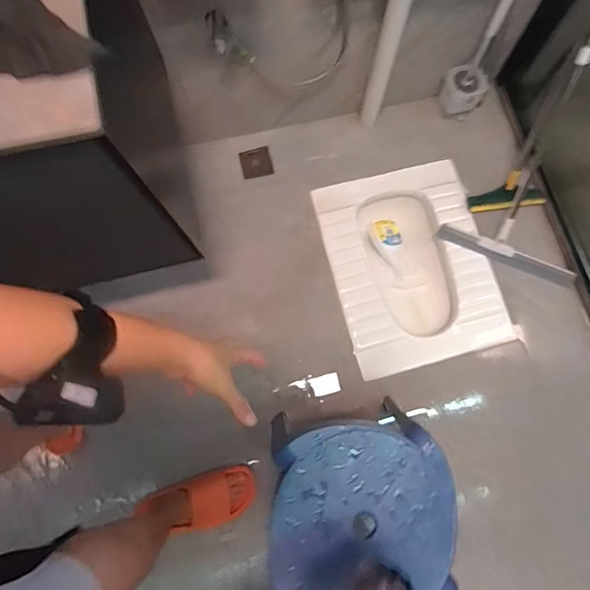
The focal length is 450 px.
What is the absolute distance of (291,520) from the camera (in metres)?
0.70

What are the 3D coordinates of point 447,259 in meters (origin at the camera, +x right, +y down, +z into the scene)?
(0.435, -0.102, 1.226)

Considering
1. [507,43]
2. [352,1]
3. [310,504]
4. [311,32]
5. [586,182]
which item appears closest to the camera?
[310,504]

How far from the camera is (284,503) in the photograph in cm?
70.0

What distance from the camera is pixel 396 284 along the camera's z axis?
51.46 inches

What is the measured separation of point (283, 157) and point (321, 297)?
43.0 cm

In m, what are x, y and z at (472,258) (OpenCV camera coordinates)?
(0.500, -0.103, 1.206)

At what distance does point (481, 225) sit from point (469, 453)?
631mm

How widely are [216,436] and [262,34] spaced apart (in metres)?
1.03

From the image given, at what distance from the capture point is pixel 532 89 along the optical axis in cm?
117.3

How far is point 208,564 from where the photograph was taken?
1.14m

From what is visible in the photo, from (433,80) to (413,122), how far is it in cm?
13.2

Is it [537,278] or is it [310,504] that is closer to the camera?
[310,504]

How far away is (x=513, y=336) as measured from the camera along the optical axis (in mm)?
1148

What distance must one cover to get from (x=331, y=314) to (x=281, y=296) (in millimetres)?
162

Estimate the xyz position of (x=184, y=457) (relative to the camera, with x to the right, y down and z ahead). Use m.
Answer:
(-0.285, 0.426, 1.267)

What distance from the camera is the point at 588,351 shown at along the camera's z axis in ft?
3.71

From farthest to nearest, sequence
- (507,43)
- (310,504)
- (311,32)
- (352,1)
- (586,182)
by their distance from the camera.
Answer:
(586,182) > (507,43) > (311,32) > (352,1) > (310,504)

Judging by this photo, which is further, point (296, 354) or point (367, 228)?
point (367, 228)

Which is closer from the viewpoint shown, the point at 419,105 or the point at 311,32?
the point at 311,32

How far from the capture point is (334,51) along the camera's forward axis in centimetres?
103.9

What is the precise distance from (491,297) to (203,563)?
974 millimetres

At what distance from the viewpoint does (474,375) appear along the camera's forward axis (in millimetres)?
1147
